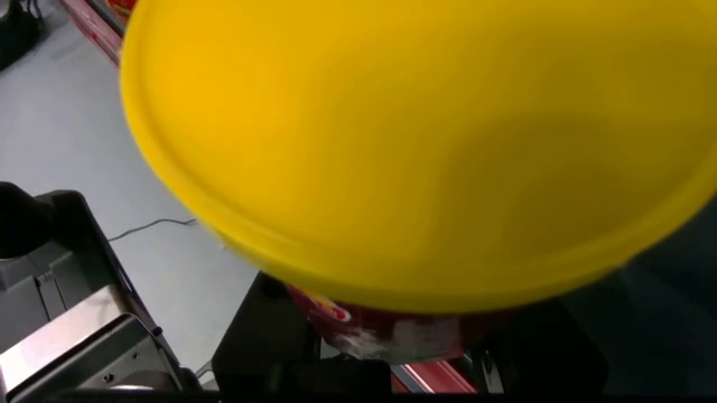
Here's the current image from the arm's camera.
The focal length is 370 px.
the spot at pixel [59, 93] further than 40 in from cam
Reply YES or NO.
YES
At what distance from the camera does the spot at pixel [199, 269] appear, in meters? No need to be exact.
1.34 m
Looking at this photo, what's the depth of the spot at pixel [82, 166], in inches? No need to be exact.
64 in
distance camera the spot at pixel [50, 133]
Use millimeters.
1759 mm
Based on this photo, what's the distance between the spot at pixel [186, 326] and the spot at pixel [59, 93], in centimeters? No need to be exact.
152 cm
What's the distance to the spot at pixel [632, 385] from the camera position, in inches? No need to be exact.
8 in
